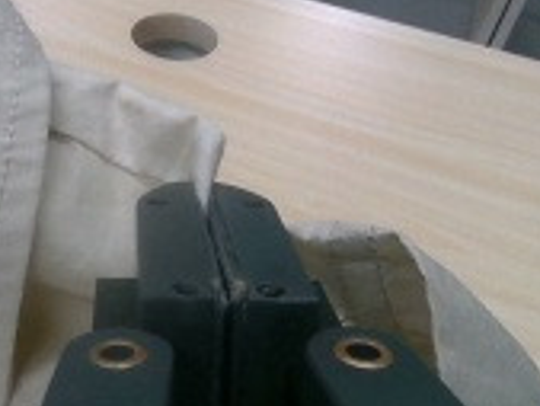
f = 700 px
[INFO] the spot at <212, 81> camera range: 36.9 cm
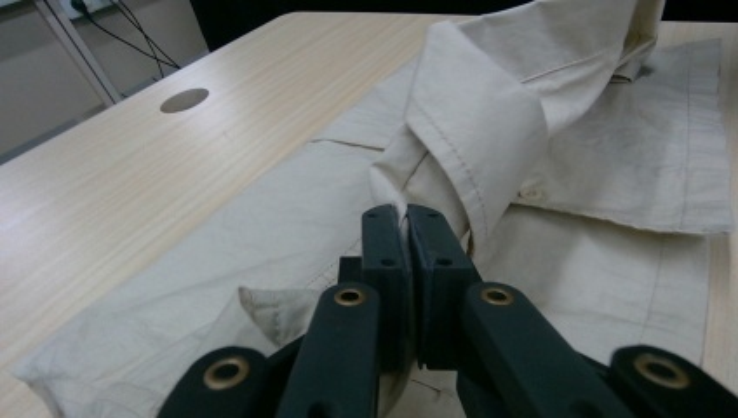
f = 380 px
[INFO] the spot at <629, 108> camera range: 24.4 cm
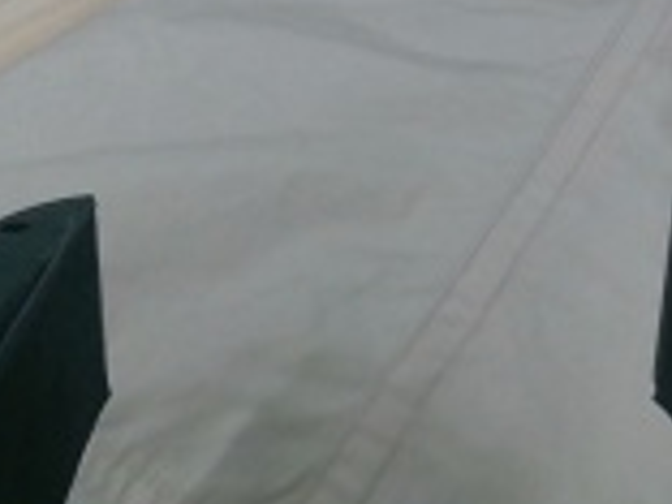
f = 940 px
[INFO] the spot at <398, 269> camera range: 18.0 cm
